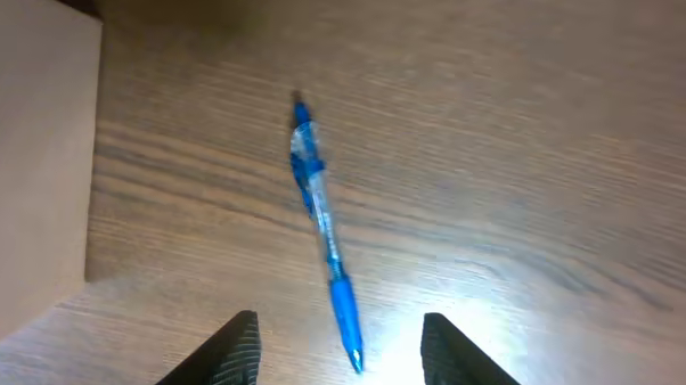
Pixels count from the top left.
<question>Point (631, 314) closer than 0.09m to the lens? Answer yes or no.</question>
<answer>No</answer>
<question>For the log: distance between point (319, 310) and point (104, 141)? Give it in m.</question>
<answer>0.141m</answer>
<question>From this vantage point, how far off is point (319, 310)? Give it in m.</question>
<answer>0.202m</answer>
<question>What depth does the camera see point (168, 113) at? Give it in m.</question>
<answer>0.181m</answer>
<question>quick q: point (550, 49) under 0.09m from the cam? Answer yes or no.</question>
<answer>No</answer>
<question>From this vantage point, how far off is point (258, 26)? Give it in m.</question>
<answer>0.174m</answer>
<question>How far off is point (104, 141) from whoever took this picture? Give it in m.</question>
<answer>0.183m</answer>
